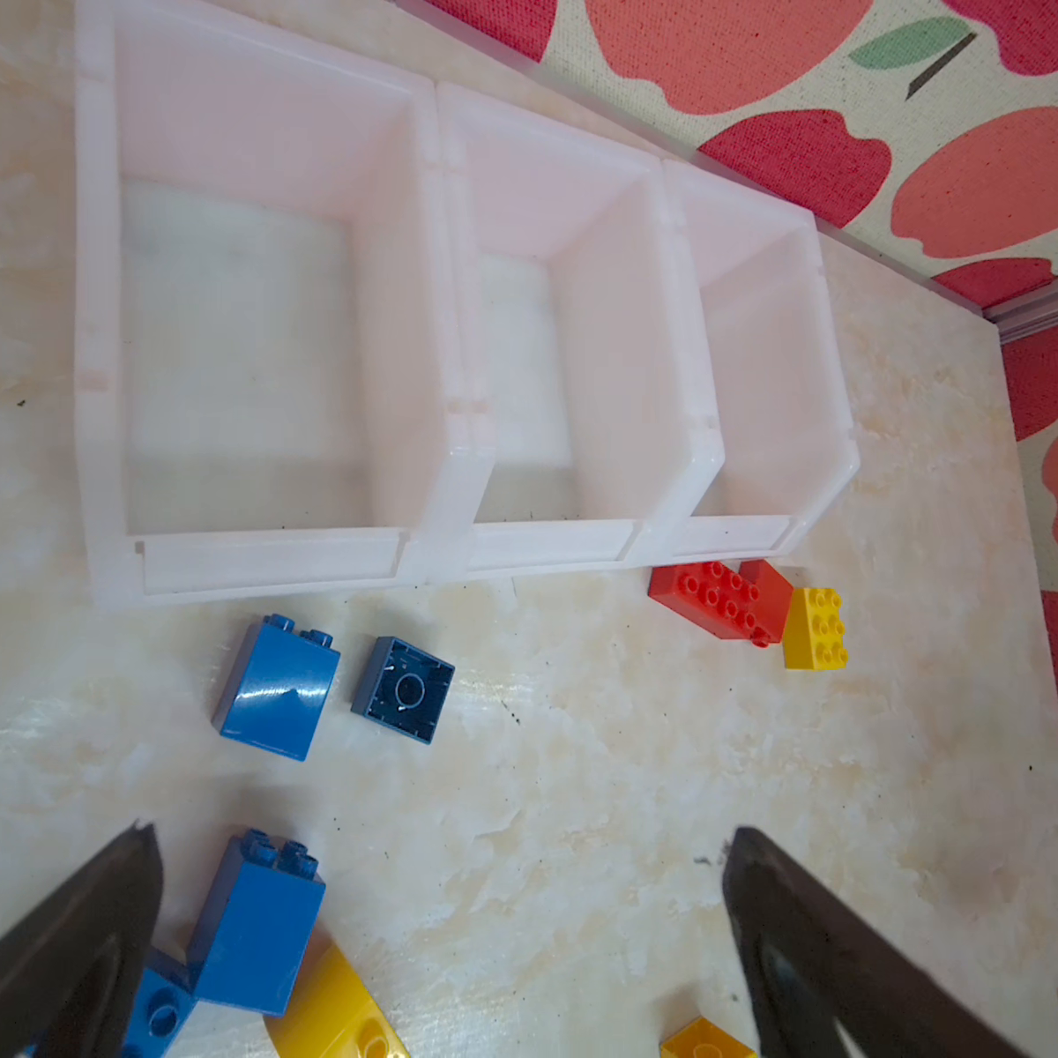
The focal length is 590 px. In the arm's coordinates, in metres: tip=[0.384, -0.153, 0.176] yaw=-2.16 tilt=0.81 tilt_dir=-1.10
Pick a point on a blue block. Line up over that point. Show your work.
Blue block: at (273, 696)
Spot straight below the gripper: (276, 749)
Gap right in the image ~ -0.002 m
Gap up in the image ~ 0.017 m
Image right, in the arm's axes = (cos(yaw), sin(yaw)) = (cos(-2.16), sin(-2.16)) = (-0.556, -0.831)
Image up, in the arm's axes = (-sin(yaw), cos(yaw)) = (0.831, -0.556)
Move = gap right * image right + gap up * image up = -0.002 * (-0.556, -0.831) + 0.017 * (0.831, -0.556) = (0.015, -0.008) m
Target = tip + move = (0.384, -0.153) + (0.015, -0.008) = (0.399, -0.161) m
Distance to move = sqrt(0.015**2 + (-0.008)**2) = 0.017 m
Lined up before moving (within 0.02 m)? 0.017 < 0.02, so yes
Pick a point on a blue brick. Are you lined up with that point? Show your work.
Blue brick: at (409, 677)
Spot straight below the gripper: (276, 749)
Gap right in the image ~ 0.055 m
Gap up in the image ~ 0.022 m
Image right, in the arm's axes = (cos(yaw), sin(yaw)) = (cos(-2.16), sin(-2.16)) = (-0.556, -0.831)
Image up, in the arm's axes = (-sin(yaw), cos(yaw)) = (0.831, -0.556)
Move = gap right * image right + gap up * image up = 0.055 * (-0.556, -0.831) + 0.022 * (0.831, -0.556) = (-0.012, -0.058) m
Target = tip + move = (0.384, -0.153) + (-0.012, -0.058) = (0.372, -0.211) m
Distance to move = sqrt((-0.012)**2 + (-0.058)**2) = 0.059 m
Lined up (within 0.02 m)? 0.059 >= 0.02, so no
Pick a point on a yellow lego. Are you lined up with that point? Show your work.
Yellow lego: at (815, 629)
Spot straight below the gripper: (276, 749)
Gap right in the image ~ 0.325 m
Gap up in the image ~ 0.045 m
Image right, in the arm's axes = (cos(yaw), sin(yaw)) = (cos(-2.16), sin(-2.16)) = (-0.556, -0.831)
Image up, in the arm's axes = (-sin(yaw), cos(yaw)) = (0.831, -0.556)
Move = gap right * image right + gap up * image up = 0.325 * (-0.556, -0.831) + 0.045 * (0.831, -0.556) = (-0.143, -0.295) m
Target = tip + move = (0.384, -0.153) + (-0.143, -0.295) = (0.241, -0.448) m
Distance to move = sqrt((-0.143)**2 + (-0.295)**2) = 0.328 m
Lined up (within 0.02 m)? 0.328 >= 0.02, so no
